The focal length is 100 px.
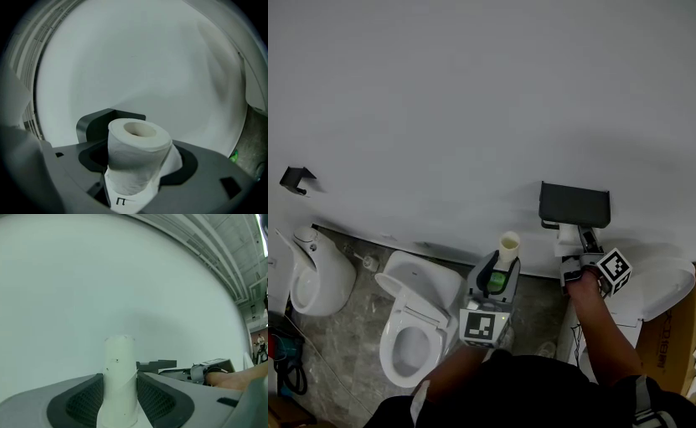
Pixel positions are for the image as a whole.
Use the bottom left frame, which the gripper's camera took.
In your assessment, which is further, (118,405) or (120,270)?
(120,270)

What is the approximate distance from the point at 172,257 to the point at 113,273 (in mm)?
710

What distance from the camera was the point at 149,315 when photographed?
1.302 ft

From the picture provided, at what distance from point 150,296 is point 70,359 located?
40.4 centimetres

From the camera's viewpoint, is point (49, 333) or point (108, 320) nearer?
point (49, 333)

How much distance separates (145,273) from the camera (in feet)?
1.593

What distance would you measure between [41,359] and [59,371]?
0.063 m

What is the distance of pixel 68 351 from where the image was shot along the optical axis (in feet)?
0.729

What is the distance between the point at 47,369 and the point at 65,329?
0.127 m

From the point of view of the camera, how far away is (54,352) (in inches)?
7.91

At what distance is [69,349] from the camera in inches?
8.84

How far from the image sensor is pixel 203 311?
2.262ft

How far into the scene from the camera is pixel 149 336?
1.190 feet

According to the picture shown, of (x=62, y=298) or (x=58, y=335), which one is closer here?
(x=58, y=335)

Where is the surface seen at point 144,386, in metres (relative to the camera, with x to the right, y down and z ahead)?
(0.014, 0.073, 0.095)

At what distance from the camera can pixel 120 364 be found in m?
0.104

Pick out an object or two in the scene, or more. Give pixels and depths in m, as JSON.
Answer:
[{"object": "empty cardboard tube", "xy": [118, 360], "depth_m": 0.105}]

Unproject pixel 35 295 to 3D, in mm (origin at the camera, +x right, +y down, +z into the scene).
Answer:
(-323, -93, 212)
